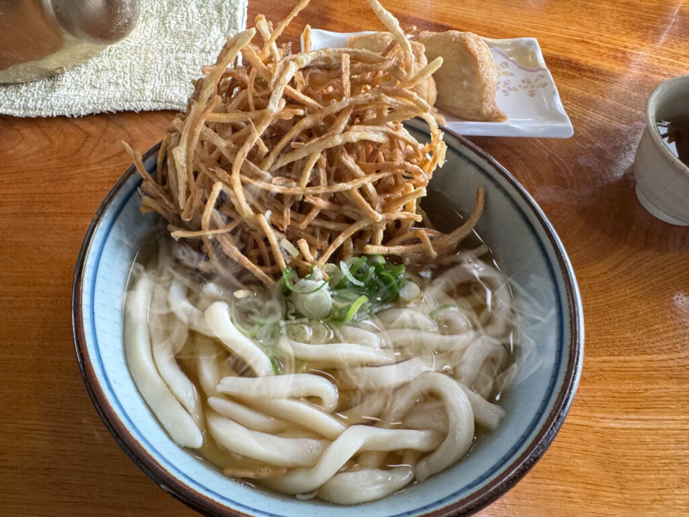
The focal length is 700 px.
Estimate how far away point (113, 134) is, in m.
0.338
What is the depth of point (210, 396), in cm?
24.4
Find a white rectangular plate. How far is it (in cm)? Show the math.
Position in the image: (511, 95)
Opposite edges: (312, 31), (566, 114)
Size in the image = √((566 − 312)² + (114 − 31)²) = 267 px
Real size ≈ 14.7 cm
Depth = focal length × real size / size in the image = 700 × 14.7 / 267 = 38.5 cm
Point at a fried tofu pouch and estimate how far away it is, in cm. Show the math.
Position in the image: (463, 75)
Opposite edges: (441, 32), (487, 120)
Size in the image = √((487 − 441)² + (120 − 32)²) = 99 px
Real size ≈ 5.1 cm
Depth = focal length × real size / size in the image = 700 × 5.1 / 99 = 36.1 cm
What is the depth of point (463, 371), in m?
0.253
